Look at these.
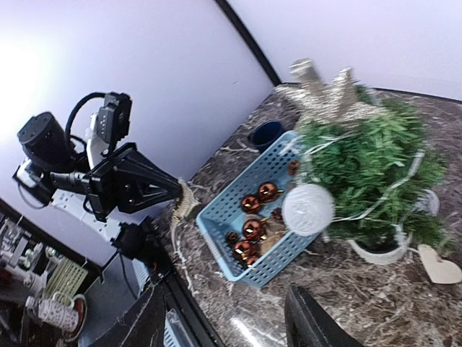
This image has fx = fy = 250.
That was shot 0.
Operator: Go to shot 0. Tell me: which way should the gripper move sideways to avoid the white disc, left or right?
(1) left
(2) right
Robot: (1)
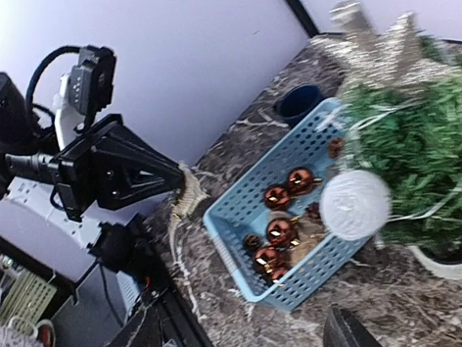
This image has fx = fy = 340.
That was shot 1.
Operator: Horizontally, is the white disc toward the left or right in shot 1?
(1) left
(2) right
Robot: (2)
